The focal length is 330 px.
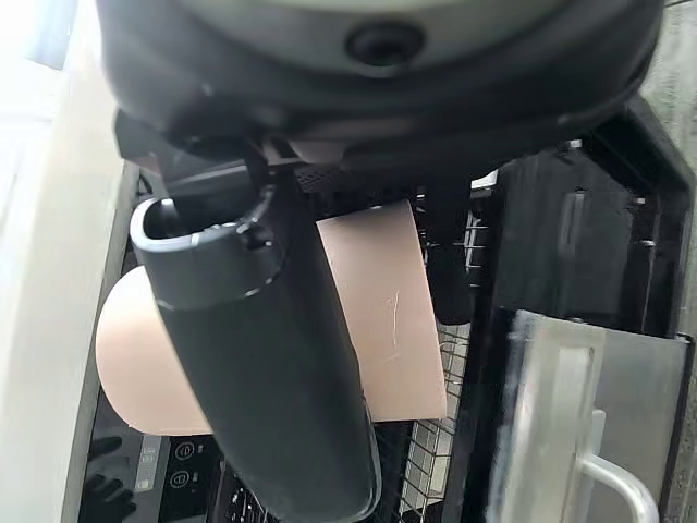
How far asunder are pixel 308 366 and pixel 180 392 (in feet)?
0.202

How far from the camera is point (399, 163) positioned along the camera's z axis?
0.063m

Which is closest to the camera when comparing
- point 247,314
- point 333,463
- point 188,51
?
point 188,51

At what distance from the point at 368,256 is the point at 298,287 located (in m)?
0.032

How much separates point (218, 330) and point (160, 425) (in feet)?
0.244

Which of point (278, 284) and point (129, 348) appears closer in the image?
point (278, 284)

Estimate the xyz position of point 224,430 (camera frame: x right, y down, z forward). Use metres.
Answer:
(-0.028, 0.037, 0.076)

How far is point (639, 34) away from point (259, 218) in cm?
6.4

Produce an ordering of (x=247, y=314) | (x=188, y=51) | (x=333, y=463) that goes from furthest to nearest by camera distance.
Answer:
1. (x=333, y=463)
2. (x=247, y=314)
3. (x=188, y=51)

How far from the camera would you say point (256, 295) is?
0.062 meters

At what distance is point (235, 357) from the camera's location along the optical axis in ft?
0.219

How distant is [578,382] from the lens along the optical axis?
8.34 inches

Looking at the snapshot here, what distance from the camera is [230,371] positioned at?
6.8 centimetres

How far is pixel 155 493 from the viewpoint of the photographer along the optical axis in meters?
0.292

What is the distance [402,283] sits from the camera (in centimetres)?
9.1

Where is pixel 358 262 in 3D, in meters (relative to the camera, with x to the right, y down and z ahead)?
(0.004, -0.003, 0.093)

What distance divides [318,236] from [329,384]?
0.035 m

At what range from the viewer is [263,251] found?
0.197 feet

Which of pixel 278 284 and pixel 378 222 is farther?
pixel 378 222

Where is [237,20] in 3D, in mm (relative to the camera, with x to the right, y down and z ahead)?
(-13, -31, 41)

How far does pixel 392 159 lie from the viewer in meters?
0.061

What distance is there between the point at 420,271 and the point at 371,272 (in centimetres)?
1.4

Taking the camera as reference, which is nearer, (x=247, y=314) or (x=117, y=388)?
(x=247, y=314)
